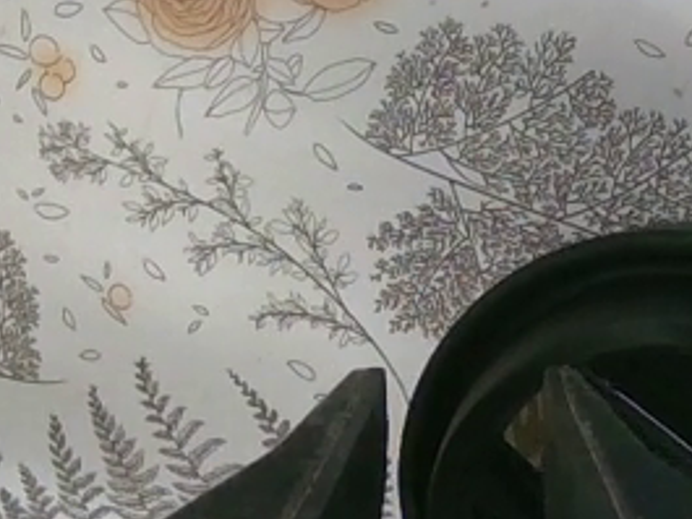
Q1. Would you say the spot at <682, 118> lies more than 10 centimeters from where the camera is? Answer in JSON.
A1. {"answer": true}

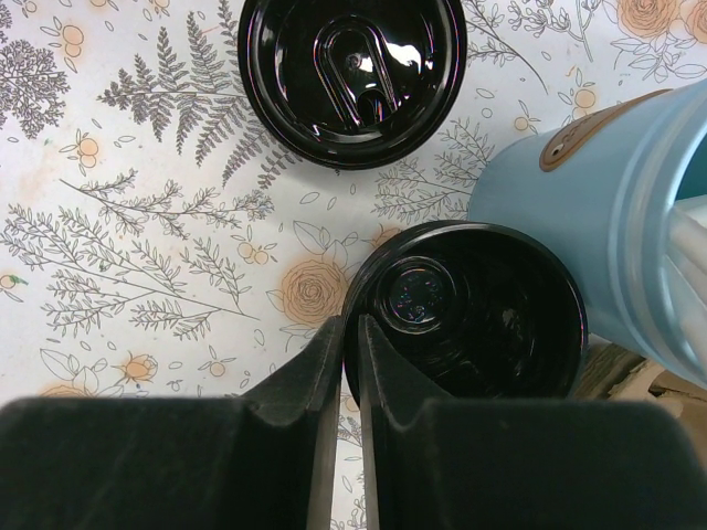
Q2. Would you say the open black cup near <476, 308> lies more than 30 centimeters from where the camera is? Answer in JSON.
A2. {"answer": false}

